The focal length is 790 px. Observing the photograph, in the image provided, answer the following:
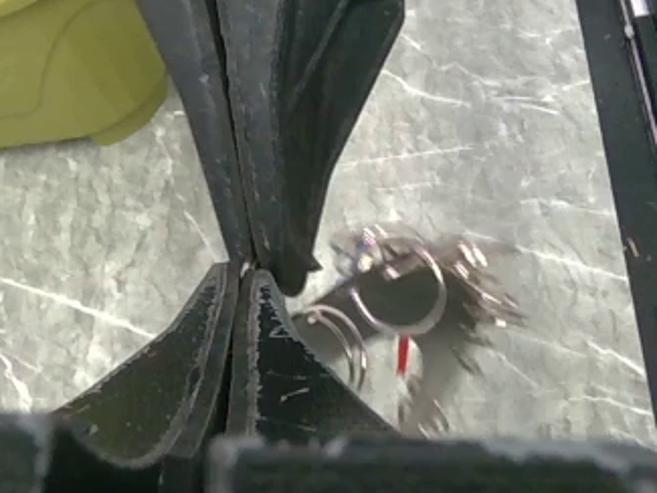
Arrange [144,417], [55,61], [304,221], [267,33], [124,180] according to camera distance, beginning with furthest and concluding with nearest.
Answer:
[124,180], [55,61], [304,221], [267,33], [144,417]

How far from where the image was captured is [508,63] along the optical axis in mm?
530

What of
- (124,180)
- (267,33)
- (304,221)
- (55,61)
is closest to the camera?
(267,33)

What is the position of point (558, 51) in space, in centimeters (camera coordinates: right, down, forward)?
(15.3, -13.0, 52.8)

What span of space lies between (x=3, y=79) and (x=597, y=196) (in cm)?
36.2

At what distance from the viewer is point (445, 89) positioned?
20.78 inches

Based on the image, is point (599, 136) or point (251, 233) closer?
point (251, 233)

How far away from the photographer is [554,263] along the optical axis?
460mm

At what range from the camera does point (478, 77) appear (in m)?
0.529

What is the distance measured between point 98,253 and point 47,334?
61 mm

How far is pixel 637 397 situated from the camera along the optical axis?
420mm

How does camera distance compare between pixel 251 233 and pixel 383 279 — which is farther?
pixel 383 279

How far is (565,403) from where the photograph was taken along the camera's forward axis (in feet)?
1.394

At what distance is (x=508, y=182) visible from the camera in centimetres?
48.9

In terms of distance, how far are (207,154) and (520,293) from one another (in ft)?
1.091

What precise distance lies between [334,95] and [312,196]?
0.086ft

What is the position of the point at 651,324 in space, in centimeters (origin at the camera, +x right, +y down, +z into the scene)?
(17.4, 4.1, 44.1)

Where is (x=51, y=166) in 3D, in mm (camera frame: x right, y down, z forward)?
(-199, -57, 553)

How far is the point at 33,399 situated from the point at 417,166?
0.905 feet

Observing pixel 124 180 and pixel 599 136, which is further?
pixel 124 180

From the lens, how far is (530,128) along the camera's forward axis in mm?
504

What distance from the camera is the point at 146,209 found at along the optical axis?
524mm

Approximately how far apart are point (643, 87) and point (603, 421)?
21.8 cm
